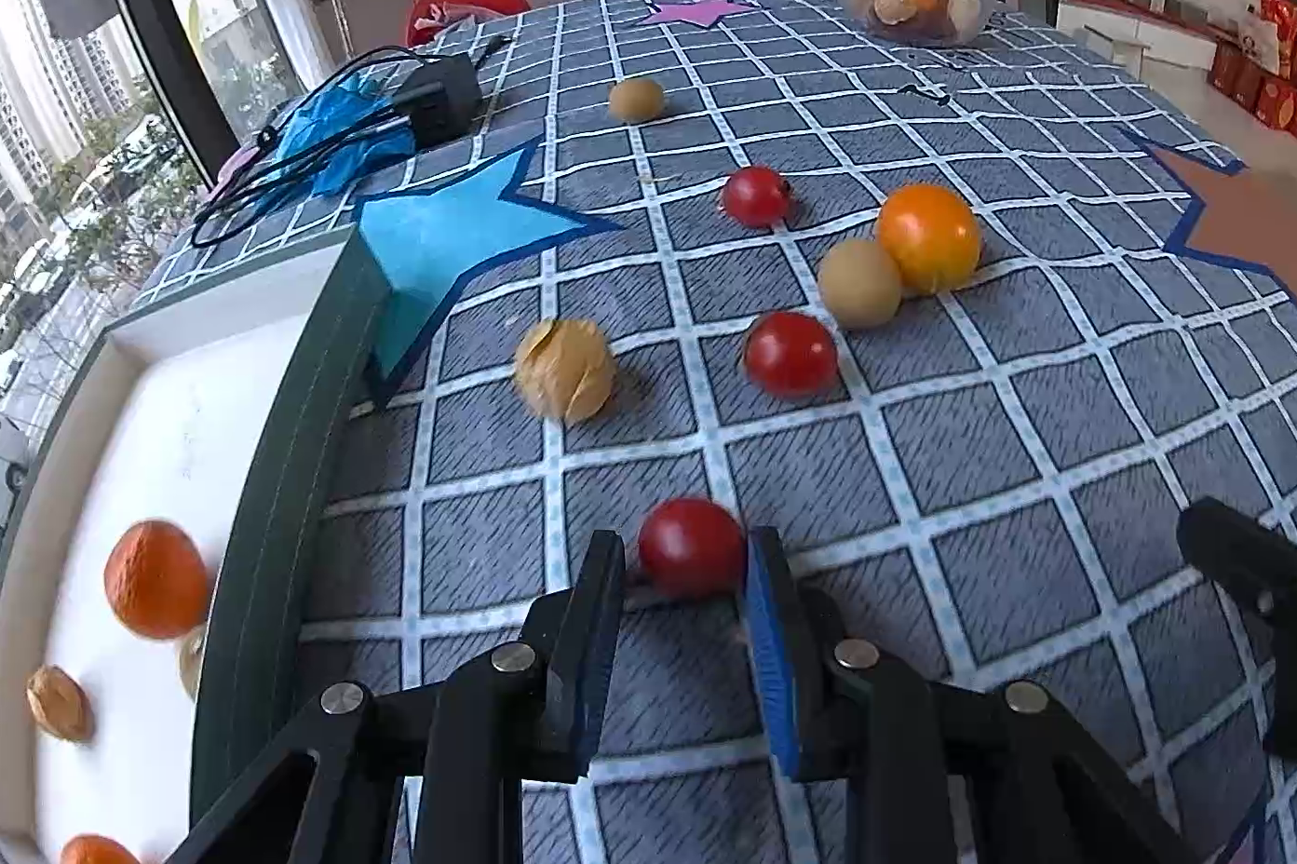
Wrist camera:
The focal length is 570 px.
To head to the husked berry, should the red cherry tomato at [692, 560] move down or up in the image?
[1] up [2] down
[1] up
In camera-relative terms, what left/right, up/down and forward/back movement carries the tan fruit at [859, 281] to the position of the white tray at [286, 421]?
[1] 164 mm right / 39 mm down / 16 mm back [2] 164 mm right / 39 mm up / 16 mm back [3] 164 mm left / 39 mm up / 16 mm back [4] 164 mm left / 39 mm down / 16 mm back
[4] 164 mm left / 39 mm down / 16 mm back
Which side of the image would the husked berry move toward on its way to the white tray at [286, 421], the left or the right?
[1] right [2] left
[2] left
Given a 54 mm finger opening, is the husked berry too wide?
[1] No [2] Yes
[1] No
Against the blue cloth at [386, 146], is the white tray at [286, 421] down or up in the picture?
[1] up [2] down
[2] down
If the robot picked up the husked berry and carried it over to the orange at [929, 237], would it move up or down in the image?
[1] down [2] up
[2] up
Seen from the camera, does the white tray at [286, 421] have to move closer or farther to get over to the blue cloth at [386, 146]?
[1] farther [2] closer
[1] farther
